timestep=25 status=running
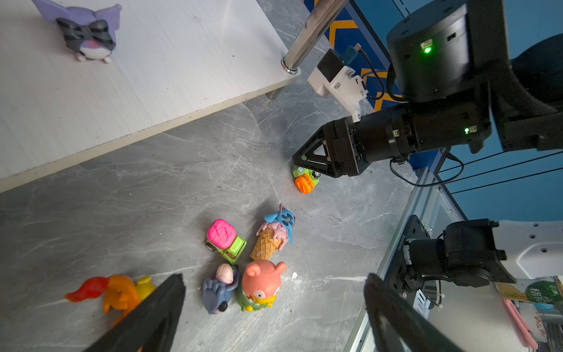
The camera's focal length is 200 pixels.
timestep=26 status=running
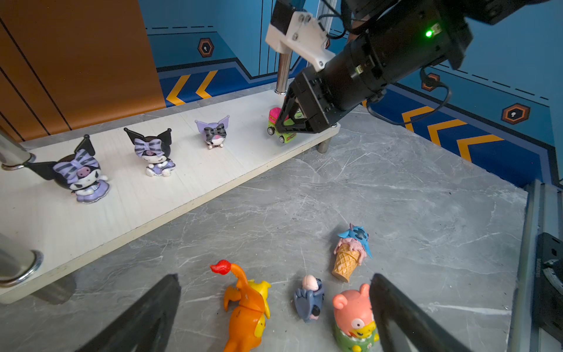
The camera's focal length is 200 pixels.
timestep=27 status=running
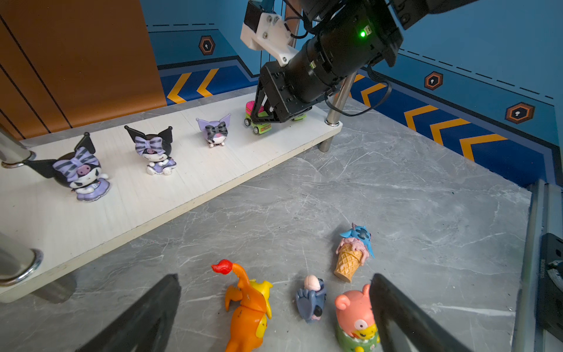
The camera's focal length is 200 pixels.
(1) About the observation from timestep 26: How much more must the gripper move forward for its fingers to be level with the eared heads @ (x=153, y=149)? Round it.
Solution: Roughly 16 centimeters
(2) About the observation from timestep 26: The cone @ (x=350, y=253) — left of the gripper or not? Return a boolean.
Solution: False
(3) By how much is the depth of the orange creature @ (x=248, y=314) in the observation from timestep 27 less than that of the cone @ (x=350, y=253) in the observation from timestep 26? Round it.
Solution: 6 centimeters
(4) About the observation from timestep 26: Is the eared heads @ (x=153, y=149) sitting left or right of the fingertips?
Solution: Left
